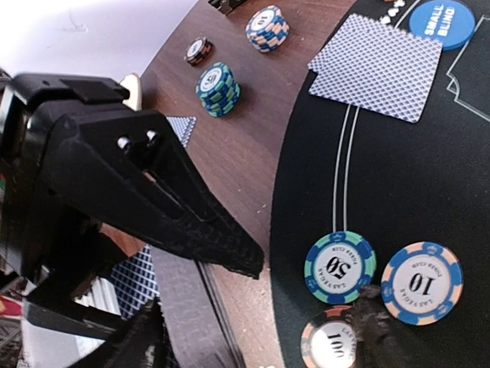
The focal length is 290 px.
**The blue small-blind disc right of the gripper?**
yes

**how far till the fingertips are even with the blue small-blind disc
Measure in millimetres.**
~116 millimeters

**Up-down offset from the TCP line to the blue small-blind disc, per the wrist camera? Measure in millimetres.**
up by 113 millimeters

